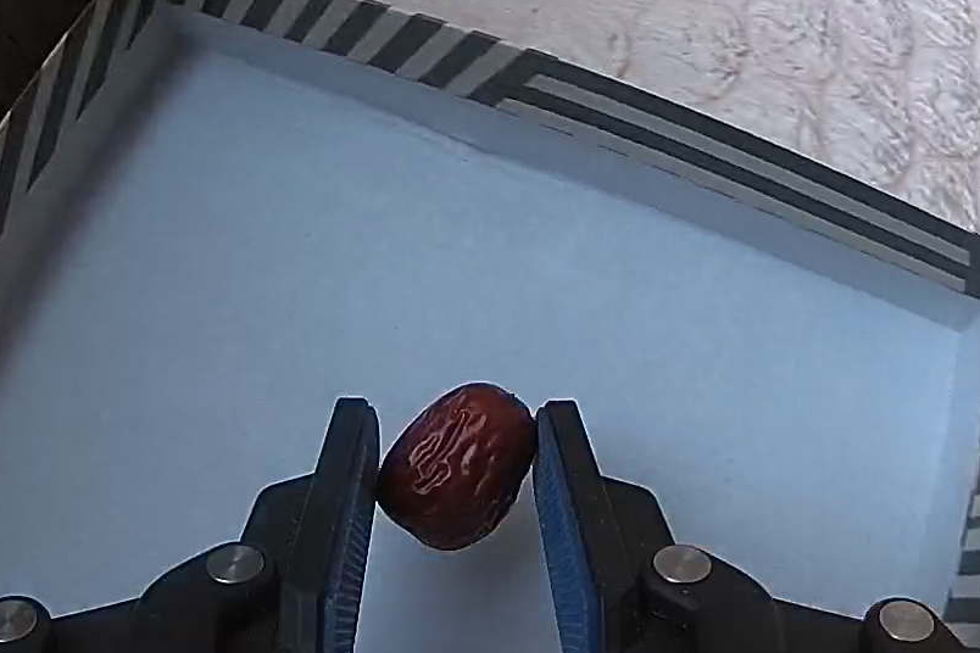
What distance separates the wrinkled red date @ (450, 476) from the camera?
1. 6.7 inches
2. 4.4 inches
2. 4.4 inches

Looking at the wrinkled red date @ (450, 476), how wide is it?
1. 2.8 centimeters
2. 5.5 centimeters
1. 2.8 centimeters

